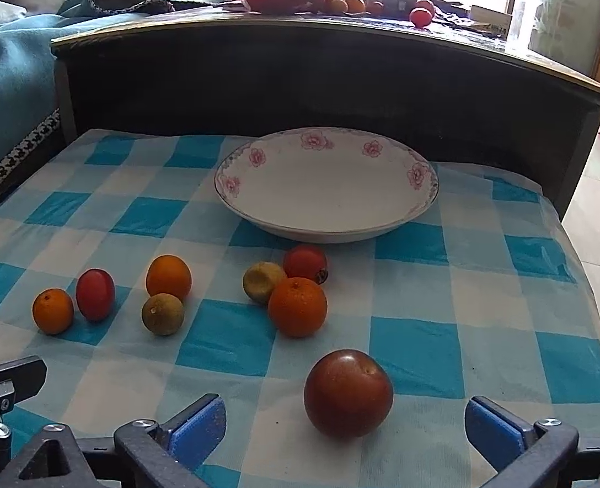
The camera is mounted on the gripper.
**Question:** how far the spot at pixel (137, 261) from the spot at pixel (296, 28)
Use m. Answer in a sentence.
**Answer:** It comes to 0.249 m.

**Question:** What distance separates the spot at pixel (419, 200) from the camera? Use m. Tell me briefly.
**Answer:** 0.307 m, roughly.

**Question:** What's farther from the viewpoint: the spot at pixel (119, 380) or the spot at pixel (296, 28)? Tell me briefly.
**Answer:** Probably the spot at pixel (296, 28).

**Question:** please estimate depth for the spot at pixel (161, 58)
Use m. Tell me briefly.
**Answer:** Roughly 0.392 m.

